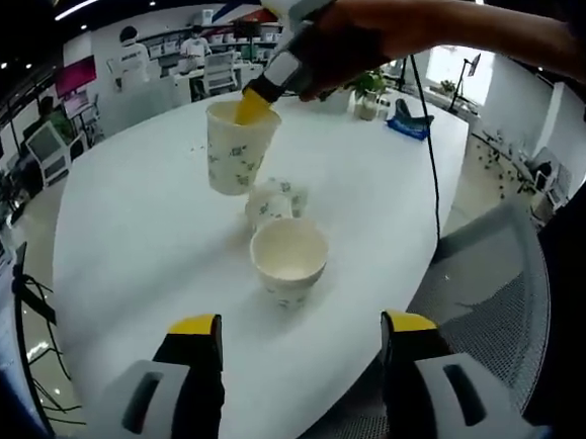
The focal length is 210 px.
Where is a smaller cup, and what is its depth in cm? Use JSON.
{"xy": [288, 247], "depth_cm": 20.9}
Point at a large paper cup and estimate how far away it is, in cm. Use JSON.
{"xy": [237, 148], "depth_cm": 17.7}
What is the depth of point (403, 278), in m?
0.287
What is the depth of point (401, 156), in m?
0.570
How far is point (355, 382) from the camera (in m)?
0.185
